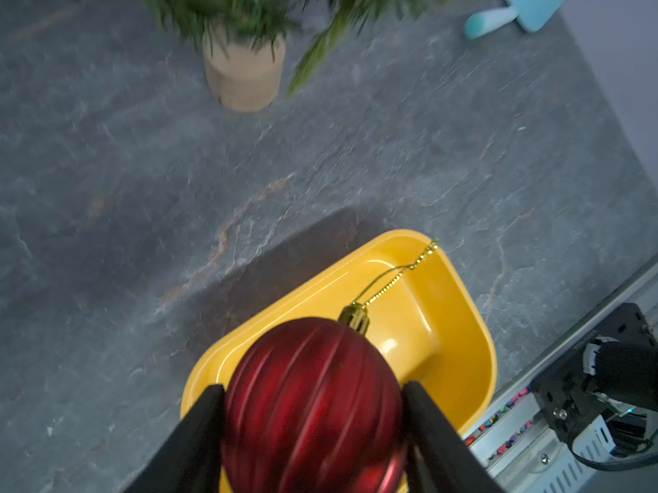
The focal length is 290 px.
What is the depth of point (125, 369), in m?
0.248
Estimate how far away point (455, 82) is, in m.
0.385
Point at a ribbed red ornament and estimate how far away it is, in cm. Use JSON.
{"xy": [313, 407], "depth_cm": 6.7}
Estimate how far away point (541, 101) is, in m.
0.418
